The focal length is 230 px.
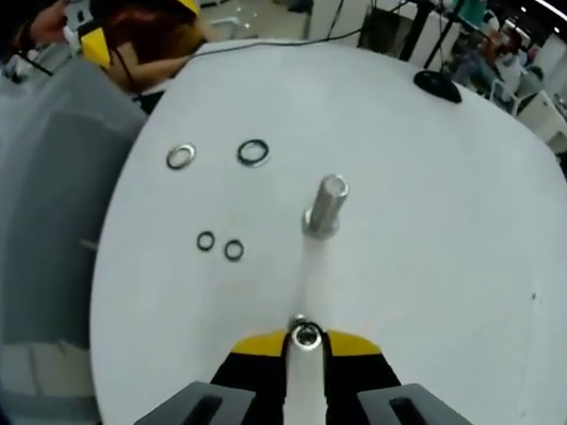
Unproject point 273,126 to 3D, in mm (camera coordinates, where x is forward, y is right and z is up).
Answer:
(251, -13, 101)

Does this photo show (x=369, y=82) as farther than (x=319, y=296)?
Yes

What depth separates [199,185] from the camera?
21.8 cm

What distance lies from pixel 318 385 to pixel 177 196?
0.218 metres

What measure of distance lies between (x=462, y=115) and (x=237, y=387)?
489mm

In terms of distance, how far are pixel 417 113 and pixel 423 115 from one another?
0.040 ft

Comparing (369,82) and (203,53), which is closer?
(369,82)

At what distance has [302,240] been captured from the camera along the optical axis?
19.5 centimetres

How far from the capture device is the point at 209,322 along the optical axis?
16.5 cm

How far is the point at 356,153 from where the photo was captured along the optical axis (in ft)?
0.776

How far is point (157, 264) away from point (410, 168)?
289mm

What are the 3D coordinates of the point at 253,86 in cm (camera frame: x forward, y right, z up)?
(28.6, -4.5, 18.0)

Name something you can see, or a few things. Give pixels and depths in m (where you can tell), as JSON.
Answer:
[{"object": "small bolt", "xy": [305, 337]}, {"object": "large bolt", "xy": [324, 206], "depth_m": 0.155}]

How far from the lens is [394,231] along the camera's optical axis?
0.200 m

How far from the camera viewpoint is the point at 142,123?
26.6 centimetres

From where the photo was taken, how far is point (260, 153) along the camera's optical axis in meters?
0.234

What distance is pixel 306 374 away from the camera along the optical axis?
5.81 inches

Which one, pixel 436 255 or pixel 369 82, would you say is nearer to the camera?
pixel 436 255
